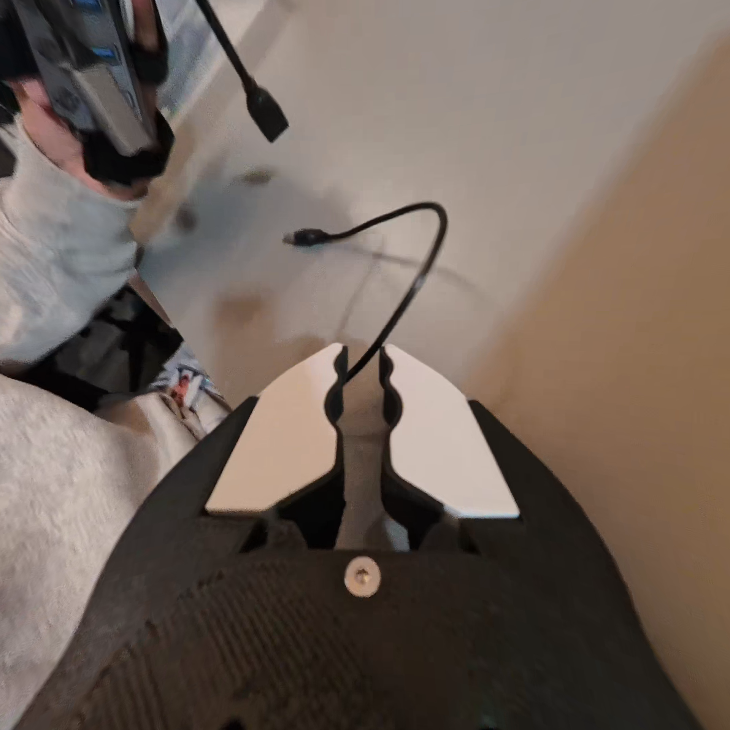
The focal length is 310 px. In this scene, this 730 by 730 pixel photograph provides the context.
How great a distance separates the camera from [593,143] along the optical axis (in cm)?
15.3

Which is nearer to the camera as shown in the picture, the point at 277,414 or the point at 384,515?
the point at 277,414

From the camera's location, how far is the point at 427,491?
6.9 cm

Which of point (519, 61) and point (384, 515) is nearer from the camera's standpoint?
point (384, 515)

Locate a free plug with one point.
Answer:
(304, 238)

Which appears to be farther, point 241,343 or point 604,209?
point 241,343

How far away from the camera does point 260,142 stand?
295 mm

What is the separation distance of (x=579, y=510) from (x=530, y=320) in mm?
98

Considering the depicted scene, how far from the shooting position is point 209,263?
275 mm

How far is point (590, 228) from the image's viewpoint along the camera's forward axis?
0.468 feet

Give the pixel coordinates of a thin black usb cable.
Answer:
(414, 284)

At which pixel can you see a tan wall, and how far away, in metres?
(632, 316), 0.126 metres

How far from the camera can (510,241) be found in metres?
0.158

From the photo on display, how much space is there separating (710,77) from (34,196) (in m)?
0.426

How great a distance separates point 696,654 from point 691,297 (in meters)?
0.121

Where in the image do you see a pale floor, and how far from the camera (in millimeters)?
(395, 118), 221 millimeters

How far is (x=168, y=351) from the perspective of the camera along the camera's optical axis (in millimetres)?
1384

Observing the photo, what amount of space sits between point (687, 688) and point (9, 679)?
0.302 m

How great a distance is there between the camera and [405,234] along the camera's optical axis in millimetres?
189

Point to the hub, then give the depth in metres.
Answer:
(91, 67), 0.135 metres

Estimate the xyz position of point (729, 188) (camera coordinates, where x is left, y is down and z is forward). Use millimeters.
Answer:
(-146, -71, 123)

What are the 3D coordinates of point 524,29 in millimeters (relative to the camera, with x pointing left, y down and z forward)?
(-99, -210, 191)
